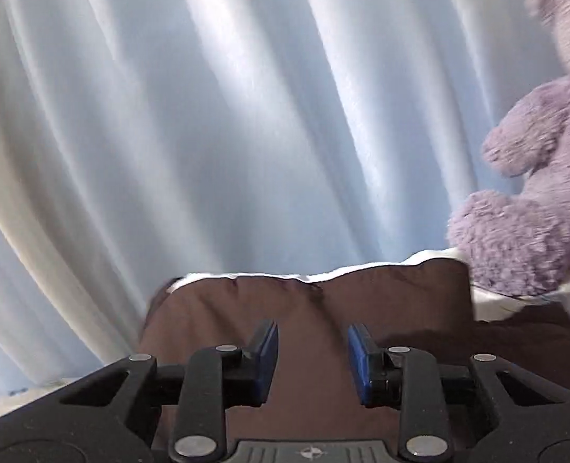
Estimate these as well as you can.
### Find the real distance, not the image one, between point [215, 203] and point [69, 185]. [cm] Roughly is fine.
Approx. 22 centimeters.

### depth of point [420, 171]
[cm] Roughly is fine.
Approx. 50 centimeters.

### How far does point [420, 171] sit from point [208, 57], in cm? Roughly is fine.
Approx. 31 centimeters.

### depth check: point [69, 185] beyond point [75, 52]? Yes or no?
Yes.

### Which one is deeper in the image, point [363, 40] or point [276, 236]?
Point [276, 236].

### Say whether point [215, 203] sits closer to the lens than point [208, 57] does. Yes or no?
No.

